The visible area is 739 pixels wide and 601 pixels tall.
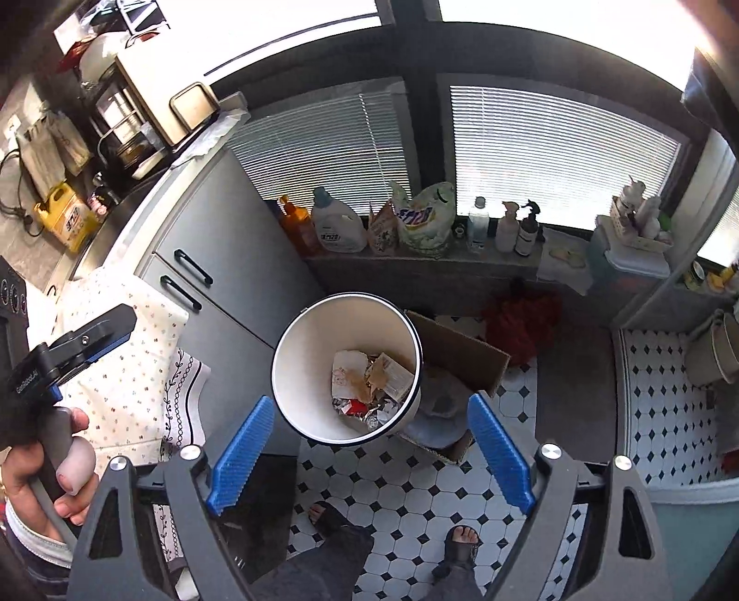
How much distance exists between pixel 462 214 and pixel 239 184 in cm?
63.2

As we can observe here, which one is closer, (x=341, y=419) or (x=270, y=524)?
(x=341, y=419)

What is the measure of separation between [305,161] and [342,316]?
0.54 meters

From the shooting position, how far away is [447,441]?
0.82 m

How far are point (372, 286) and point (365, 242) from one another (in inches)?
8.35

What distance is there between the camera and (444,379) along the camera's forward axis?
896 millimetres

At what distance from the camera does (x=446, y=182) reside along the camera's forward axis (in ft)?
2.19

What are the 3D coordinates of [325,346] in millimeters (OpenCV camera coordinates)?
(-87, 59, 563)

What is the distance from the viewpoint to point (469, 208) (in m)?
0.73

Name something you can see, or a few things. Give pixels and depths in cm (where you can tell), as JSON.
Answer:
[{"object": "cardboard box", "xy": [462, 356], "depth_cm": 74.9}, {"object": "grey cabinet", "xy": [231, 259], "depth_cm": 63.1}, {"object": "dotted cloth", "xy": [120, 370]}]

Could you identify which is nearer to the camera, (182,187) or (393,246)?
(182,187)

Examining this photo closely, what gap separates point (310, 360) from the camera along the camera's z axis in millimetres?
538

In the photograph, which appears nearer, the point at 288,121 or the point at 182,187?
the point at 182,187

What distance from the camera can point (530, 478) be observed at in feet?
0.20

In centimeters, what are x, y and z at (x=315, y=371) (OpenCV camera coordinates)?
(-10.7, 11.0, 55.7)

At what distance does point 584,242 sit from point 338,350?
0.86 metres

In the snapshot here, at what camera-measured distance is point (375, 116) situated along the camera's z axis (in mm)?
586

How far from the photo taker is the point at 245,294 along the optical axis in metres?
0.69
